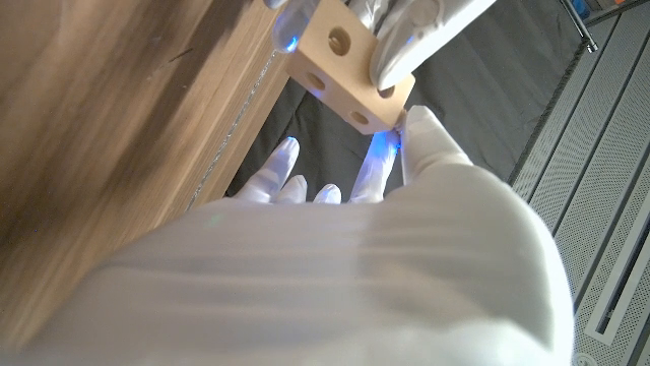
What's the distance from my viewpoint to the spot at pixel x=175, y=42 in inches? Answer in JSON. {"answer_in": 4.7}
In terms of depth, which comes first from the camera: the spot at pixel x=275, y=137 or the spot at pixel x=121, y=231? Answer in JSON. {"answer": "spot at pixel x=121, y=231"}
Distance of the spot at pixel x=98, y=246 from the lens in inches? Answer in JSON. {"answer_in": 5.9}
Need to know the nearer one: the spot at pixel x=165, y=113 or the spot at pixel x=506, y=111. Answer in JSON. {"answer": "spot at pixel x=165, y=113"}
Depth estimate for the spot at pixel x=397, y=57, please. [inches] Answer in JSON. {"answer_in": 3.8}
